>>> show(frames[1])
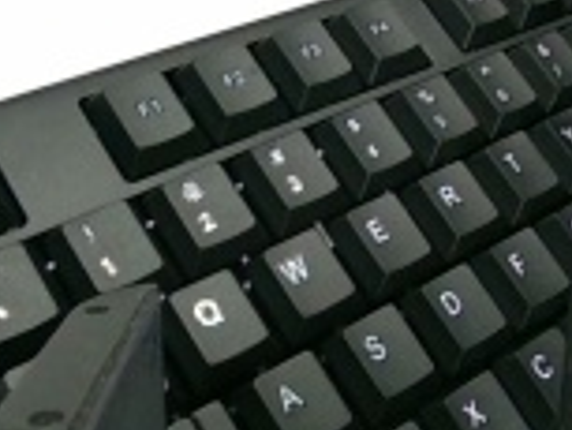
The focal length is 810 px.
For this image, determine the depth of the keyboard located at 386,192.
Roughly 16.2 cm.
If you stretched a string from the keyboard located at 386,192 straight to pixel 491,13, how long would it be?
That's roughly 5.7 cm.
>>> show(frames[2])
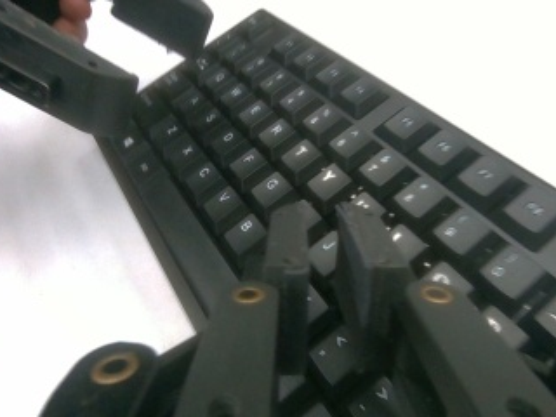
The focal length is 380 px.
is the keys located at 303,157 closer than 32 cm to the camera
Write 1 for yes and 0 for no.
1
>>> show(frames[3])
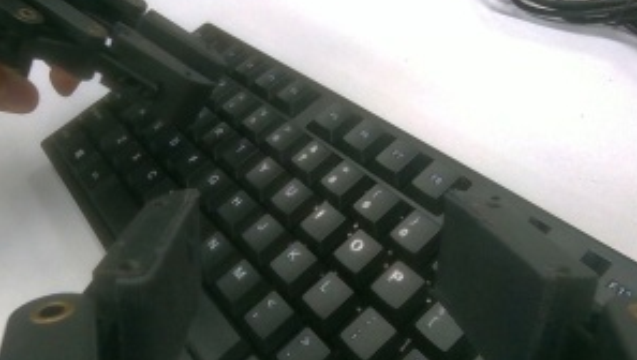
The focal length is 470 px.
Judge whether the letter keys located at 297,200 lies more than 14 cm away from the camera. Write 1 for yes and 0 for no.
1
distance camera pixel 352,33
Roughly 28.8 cm from the viewpoint.
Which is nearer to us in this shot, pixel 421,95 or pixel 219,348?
That's pixel 219,348.
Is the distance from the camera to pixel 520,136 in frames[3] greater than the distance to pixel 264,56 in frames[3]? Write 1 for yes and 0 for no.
0
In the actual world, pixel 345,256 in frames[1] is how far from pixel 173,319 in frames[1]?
My estimate is 3.6 cm.
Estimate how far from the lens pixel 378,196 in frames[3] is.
About 17.9 cm from the camera.
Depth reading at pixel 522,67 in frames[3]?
It's about 24.0 cm away.
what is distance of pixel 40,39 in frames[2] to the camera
10.4 cm from the camera.
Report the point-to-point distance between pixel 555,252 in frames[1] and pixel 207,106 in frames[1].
Around 7.7 cm.
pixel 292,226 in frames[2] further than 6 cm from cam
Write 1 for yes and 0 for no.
1
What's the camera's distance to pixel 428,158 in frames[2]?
About 14.1 cm from the camera.
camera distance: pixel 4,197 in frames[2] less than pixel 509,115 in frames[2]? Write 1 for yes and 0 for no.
0
